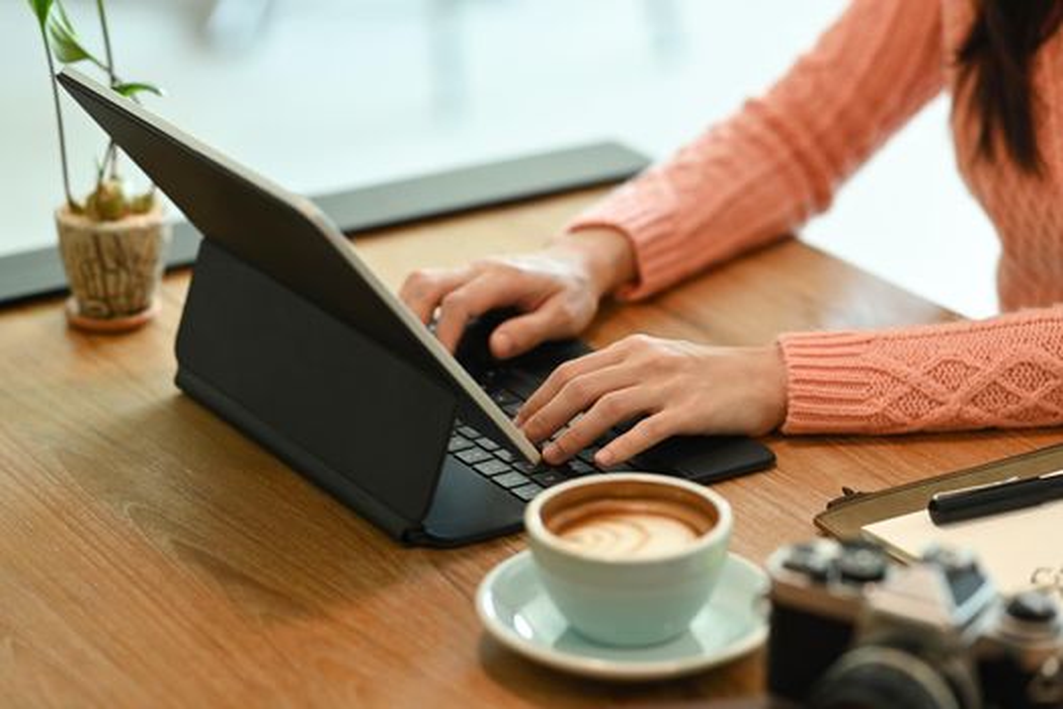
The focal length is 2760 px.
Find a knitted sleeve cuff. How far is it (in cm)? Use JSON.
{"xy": [640, 238], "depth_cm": 195.2}
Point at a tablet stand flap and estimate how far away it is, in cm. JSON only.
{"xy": [314, 389], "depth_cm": 164.7}
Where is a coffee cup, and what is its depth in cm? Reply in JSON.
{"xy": [628, 554], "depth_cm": 141.4}
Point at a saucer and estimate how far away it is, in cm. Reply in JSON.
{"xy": [586, 657], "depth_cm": 142.8}
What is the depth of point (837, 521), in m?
1.573
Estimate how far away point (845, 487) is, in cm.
162.6
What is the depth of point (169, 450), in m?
1.693
